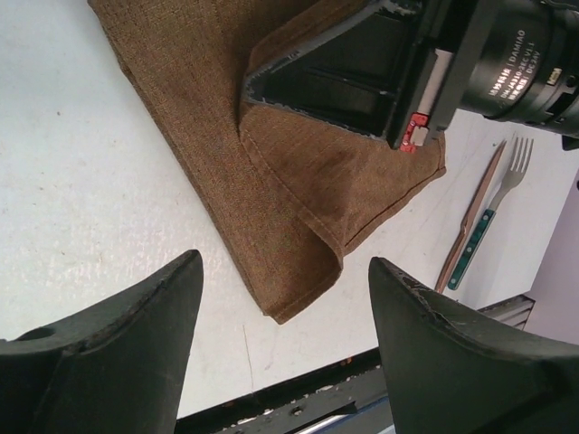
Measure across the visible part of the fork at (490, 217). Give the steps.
Actual span ≈ 19.7 cm
Opposite edges: (463, 276), (528, 139)
Span in pixels = √((528 - 463)² + (276 - 139)²) = 152 px
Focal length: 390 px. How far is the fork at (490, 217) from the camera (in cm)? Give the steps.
Distance = focal length · actual span / span in pixels = 390 · 19.7 / 152 = 50.5 cm
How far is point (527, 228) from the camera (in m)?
0.633
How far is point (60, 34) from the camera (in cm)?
17.2
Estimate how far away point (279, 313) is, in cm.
30.4
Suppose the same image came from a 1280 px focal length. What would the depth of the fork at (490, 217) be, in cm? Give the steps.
Distance = focal length · actual span / span in pixels = 1280 · 19.7 / 152 = 165.9 cm
